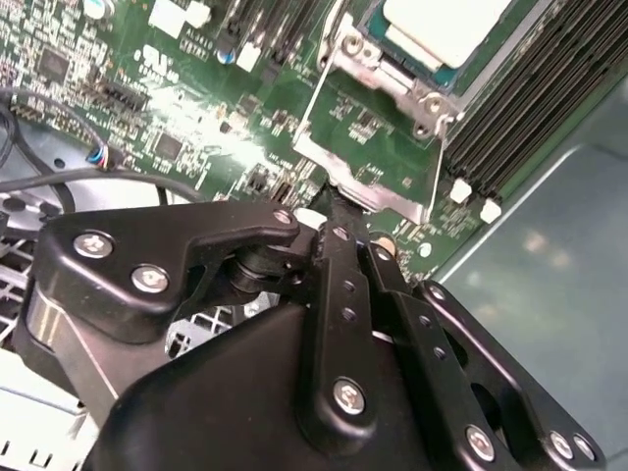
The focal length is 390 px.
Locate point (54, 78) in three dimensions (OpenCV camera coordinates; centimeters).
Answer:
(-11.7, -7.1, 17.5)

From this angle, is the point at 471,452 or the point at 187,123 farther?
the point at 187,123

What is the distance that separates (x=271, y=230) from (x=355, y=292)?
0.098 feet

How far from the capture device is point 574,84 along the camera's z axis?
17.7 cm

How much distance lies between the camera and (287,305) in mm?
88

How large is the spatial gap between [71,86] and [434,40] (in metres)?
0.163

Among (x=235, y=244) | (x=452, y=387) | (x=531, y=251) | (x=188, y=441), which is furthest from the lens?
(x=531, y=251)

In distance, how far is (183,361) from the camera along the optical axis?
0.207ft

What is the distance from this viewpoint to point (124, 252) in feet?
0.233

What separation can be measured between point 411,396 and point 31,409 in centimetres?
17.0

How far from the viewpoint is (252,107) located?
0.183 meters

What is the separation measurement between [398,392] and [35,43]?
201 mm

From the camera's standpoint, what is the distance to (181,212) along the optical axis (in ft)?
0.302

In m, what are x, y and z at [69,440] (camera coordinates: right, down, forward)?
(-0.111, 0.094, 0.175)

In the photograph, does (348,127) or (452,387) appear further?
(348,127)

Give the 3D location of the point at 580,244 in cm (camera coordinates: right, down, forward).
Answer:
(11.1, 0.5, 15.9)

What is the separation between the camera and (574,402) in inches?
11.36

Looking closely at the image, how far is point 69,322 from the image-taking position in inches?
2.55

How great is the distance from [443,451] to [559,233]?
0.465ft

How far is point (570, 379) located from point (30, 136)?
1.221ft

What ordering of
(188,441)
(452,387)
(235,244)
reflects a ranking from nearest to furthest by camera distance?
(188,441) < (452,387) < (235,244)

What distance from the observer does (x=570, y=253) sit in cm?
16.1

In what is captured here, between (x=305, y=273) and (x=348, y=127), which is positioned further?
(x=348, y=127)
